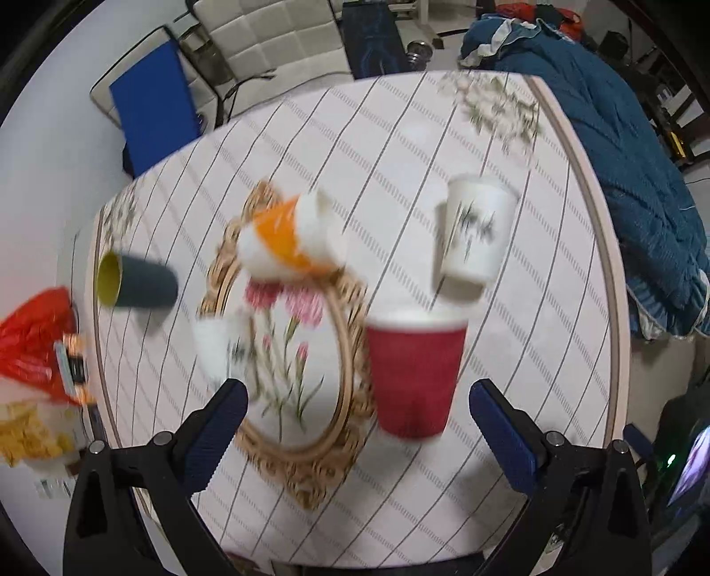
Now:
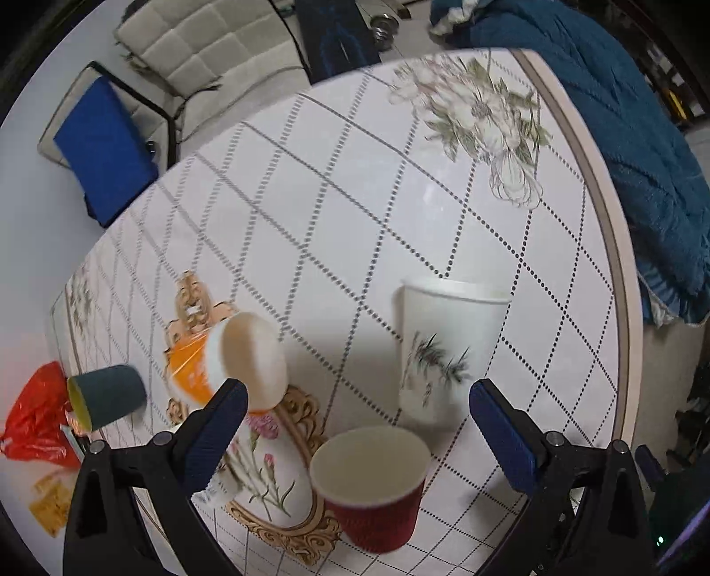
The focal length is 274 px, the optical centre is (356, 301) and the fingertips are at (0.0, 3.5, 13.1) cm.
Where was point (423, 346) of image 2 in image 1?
[465, 212]
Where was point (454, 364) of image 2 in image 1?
[486, 222]
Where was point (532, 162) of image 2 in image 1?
[531, 143]
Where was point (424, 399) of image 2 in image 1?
[465, 254]
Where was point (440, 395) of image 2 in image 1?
[477, 249]
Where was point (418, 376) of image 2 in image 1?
[461, 236]
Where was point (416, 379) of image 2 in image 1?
[459, 239]
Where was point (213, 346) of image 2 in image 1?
[306, 201]
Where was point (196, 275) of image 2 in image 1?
[271, 184]
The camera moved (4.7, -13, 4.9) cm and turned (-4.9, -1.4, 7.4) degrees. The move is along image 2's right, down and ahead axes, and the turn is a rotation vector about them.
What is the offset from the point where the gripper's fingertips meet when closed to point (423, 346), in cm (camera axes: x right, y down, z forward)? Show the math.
In image 1: (465, 212)
Lens distortion: too large to triangulate
Estimated depth ≈ 15.2 cm
Right of the camera = (x − centre x) × depth / focal length = (423 − 356) × 15.2 / 274 = 3.7 cm
Down from the camera = (y − centre y) × depth / focal length = (346 − 301) × 15.2 / 274 = 2.5 cm
From the fingertips = (right, down, depth) − fingertips = (3.7, 2.5, 15.2) − (0.0, 3.5, 13.1) = (3.7, -1.0, 2.1) cm
Between the fingers? no
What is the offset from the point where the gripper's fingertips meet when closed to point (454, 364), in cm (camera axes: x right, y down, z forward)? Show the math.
In image 1: (486, 222)
Lens distortion: too large to triangulate
Estimated depth ≈ 14.5 cm
Right of the camera ≈ 5.5 cm
Down from the camera ≈ 3.6 cm
From the fingertips = (right, down, depth) − fingertips = (5.5, 3.6, 14.5) − (0.0, 3.5, 13.1) = (5.5, 0.1, 1.4) cm
Between the fingers? no
